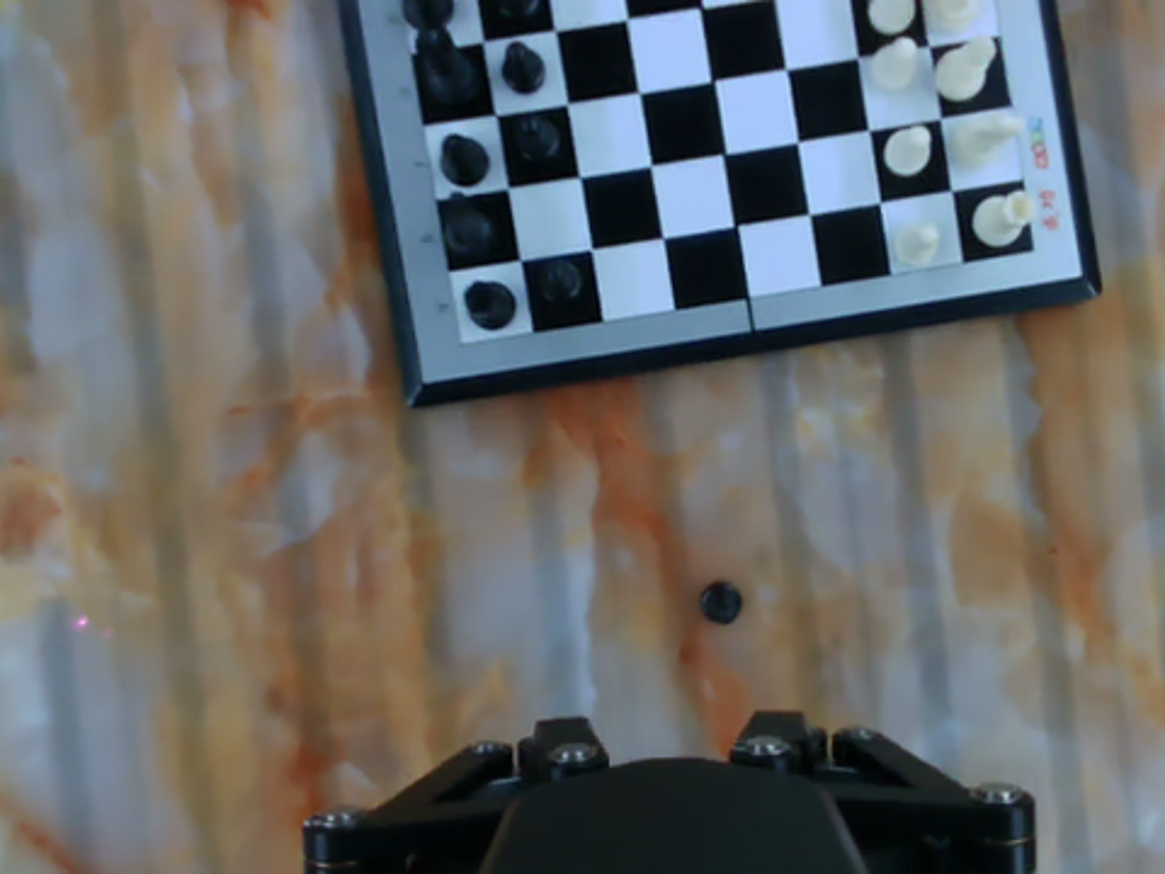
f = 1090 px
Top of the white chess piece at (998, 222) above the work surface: 3.9 cm.
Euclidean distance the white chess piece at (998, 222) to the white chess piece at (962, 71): 4.7 cm.
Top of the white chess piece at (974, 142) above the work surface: 3.4 cm.
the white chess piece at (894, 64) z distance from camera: 33.3 cm.
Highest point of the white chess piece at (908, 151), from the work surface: 3.3 cm.
